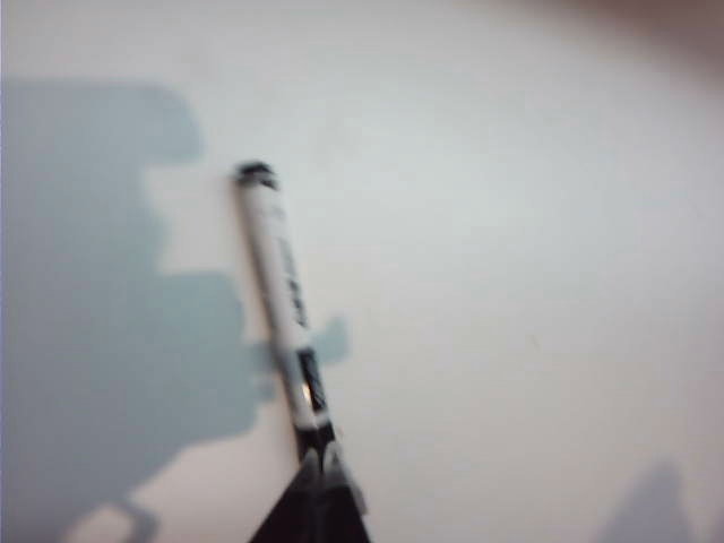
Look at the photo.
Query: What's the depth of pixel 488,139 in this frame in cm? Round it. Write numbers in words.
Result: Twenty-seven centimetres
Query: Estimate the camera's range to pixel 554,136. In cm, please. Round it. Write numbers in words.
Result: Twenty-nine centimetres
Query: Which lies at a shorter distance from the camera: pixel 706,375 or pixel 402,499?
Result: Pixel 402,499
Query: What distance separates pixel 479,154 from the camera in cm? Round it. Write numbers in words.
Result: Twenty-seven centimetres
